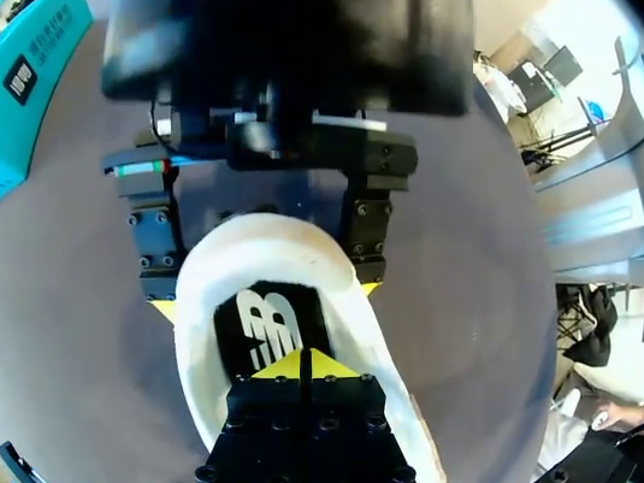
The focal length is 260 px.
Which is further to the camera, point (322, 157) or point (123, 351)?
point (123, 351)

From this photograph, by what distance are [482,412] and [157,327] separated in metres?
0.328

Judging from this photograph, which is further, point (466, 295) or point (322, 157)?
point (466, 295)

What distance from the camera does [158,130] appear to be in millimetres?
83

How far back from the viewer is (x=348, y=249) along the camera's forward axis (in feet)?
0.394

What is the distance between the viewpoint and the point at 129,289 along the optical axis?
0.142 meters

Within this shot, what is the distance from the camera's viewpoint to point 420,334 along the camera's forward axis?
190mm

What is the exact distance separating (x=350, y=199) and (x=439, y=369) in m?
0.179

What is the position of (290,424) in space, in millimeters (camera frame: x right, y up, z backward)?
(-9, -56, -63)

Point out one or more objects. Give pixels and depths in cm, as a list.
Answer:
- insole [267,333]: 12.6 cm

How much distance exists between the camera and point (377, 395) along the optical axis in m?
0.075

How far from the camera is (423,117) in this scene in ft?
0.789

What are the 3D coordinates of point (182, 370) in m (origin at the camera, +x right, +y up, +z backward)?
(-0.052, -0.048, -0.076)

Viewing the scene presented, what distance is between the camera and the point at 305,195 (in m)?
0.188

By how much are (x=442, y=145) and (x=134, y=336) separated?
13.01 inches

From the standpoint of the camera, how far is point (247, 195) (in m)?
0.177

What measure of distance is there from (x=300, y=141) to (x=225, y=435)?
0.319ft

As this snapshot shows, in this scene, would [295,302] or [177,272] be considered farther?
[295,302]
